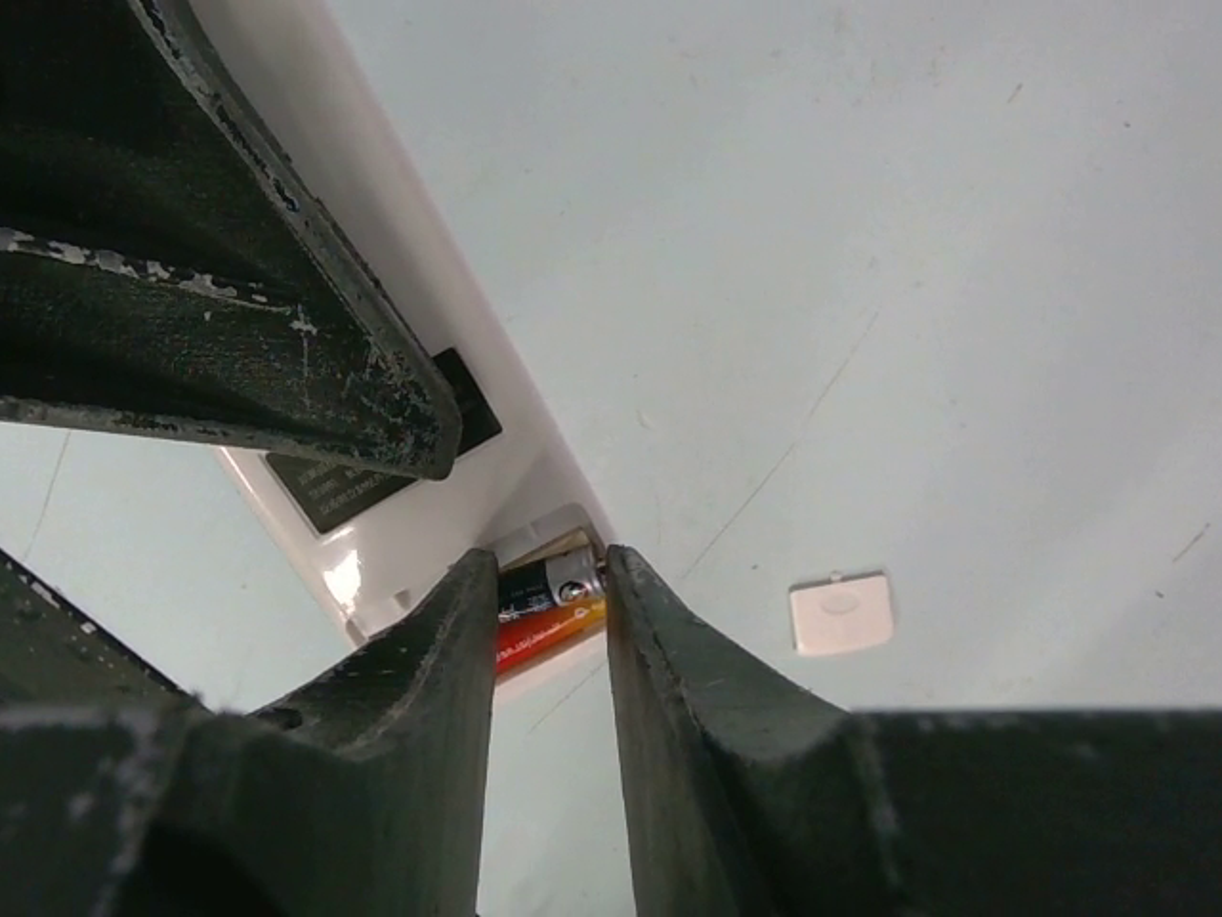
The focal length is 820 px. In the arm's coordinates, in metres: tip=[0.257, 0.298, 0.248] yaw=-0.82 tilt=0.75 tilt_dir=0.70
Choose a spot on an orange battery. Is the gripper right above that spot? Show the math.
Orange battery: at (543, 629)
Going straight down, the gripper lands at: (549, 554)
Error right in the picture ≈ -0.001 m
Error up in the picture ≈ -0.016 m
Picture right, in the arm's axes = (cos(yaw), sin(yaw)) = (cos(-0.82), sin(-0.82)) = (0.682, -0.731)
Picture up, in the arm's axes = (-sin(yaw), cos(yaw)) = (0.731, 0.682)
Move = error right · picture right + error up · picture up = -0.001 · (0.682, -0.731) + (-0.016) · (0.731, 0.682) = (-0.012, -0.010) m
Target = tip + move = (0.257, 0.298) + (-0.012, -0.010) = (0.245, 0.288) m
Distance to move = √((-0.012)² + (-0.010)²) = 0.016 m
Lined up (within 0.02 m)? 0.016 < 0.02, so yes
